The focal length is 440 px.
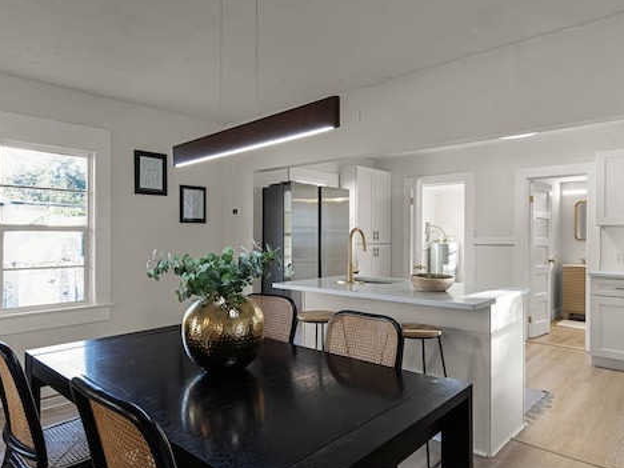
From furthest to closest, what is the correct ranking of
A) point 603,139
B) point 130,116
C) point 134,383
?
1. point 603,139
2. point 130,116
3. point 134,383

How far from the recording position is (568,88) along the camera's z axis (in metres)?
2.52

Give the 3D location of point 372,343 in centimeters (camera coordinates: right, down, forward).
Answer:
(27, 50, 200)

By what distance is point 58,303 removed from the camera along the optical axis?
11.5 ft

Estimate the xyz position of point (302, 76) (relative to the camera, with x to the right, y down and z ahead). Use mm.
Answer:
(-75, -1157, 3247)

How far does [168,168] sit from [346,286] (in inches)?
84.4

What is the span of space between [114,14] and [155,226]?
2.10m

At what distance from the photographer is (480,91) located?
9.38ft

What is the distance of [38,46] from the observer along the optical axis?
8.88 ft

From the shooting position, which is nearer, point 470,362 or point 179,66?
point 470,362

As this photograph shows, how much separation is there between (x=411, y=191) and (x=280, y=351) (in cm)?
439

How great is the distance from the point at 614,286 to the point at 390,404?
3.82 meters

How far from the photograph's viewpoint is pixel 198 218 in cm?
442

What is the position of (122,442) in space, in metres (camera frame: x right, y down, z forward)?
(-0.45, 0.49, 1.03)

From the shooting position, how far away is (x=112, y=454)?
109 centimetres

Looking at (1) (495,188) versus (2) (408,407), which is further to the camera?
(1) (495,188)

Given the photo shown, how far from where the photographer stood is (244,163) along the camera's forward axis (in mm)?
4504

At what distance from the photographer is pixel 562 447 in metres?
2.64

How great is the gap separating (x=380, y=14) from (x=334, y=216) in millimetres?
2751

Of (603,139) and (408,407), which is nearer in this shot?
(408,407)

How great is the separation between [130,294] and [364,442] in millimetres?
3274

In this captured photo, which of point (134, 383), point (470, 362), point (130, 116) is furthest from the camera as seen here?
point (130, 116)

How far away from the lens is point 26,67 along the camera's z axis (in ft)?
10.0
